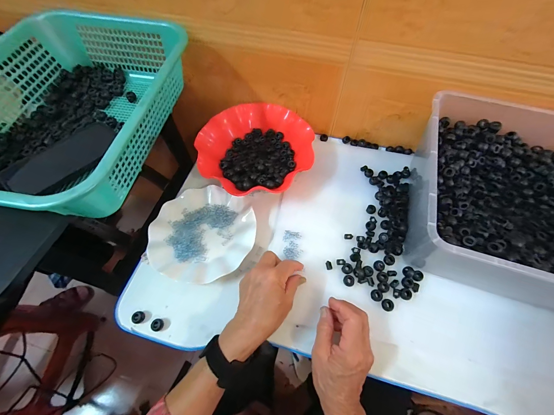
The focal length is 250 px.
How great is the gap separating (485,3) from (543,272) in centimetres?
36.8

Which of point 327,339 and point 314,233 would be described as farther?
point 314,233

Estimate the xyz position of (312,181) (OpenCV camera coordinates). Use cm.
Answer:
(7.3, -5.4, 51.3)

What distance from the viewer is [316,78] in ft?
1.584

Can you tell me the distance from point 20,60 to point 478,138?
798mm

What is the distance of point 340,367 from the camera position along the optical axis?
12.18 inches

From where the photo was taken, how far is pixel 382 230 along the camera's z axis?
44.2 centimetres

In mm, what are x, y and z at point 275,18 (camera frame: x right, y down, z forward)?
(-2, -329, 432)

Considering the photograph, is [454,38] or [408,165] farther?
[408,165]

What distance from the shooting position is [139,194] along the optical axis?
123.3 centimetres

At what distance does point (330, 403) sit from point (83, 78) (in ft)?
2.267

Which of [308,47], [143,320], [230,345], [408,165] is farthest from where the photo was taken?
[408,165]

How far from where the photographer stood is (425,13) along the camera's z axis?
0.377m

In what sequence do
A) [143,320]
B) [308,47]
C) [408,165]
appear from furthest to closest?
[408,165] > [308,47] > [143,320]

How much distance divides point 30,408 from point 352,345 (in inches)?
41.20

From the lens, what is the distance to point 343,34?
0.402 metres

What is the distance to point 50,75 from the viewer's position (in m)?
0.483

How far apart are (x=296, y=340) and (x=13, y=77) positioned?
2.124 ft

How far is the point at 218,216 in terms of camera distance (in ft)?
1.526

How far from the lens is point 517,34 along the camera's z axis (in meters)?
0.368

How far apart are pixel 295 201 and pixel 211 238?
17.3 centimetres

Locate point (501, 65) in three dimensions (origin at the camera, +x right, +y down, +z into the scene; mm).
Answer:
(368, -233, 405)

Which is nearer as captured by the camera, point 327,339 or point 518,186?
point 327,339
